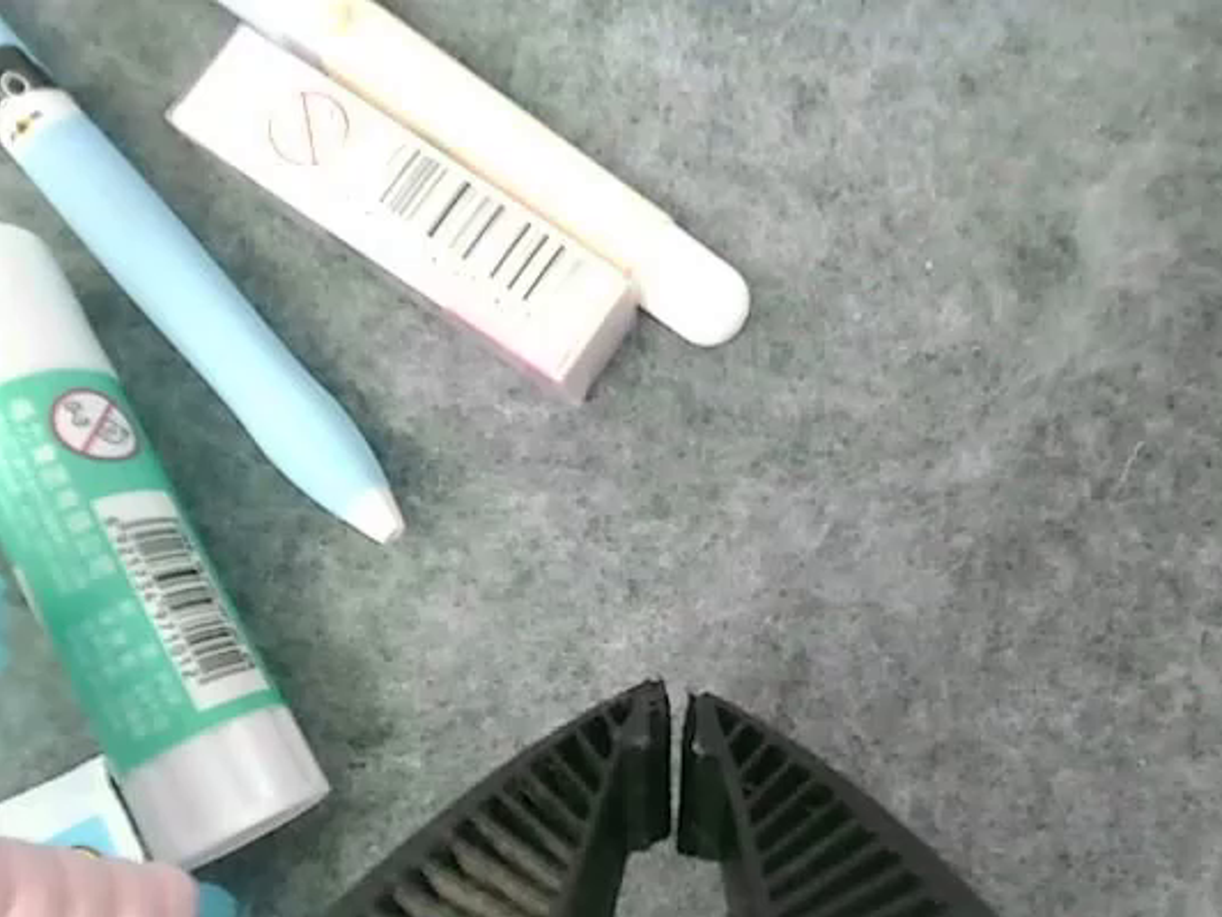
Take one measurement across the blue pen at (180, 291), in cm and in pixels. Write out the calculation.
True size ≈ 1.1 cm
Edge pixels: (150, 318), (214, 263)
Apparent size = √((214 - 150)² + (318 - 263)²) = 84 px
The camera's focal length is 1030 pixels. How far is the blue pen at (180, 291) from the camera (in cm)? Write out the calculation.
Distance from the camera = focal length · true size / apparent size = 1030 · 1.1 / 84 = 13.5 cm
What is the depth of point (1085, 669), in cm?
13.5
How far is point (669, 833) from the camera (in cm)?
12.8
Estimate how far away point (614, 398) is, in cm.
13.9
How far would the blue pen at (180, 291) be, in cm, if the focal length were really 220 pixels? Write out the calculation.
Distance from the camera = focal length · true size / apparent size = 220 · 1.1 / 84 = 2.9 cm
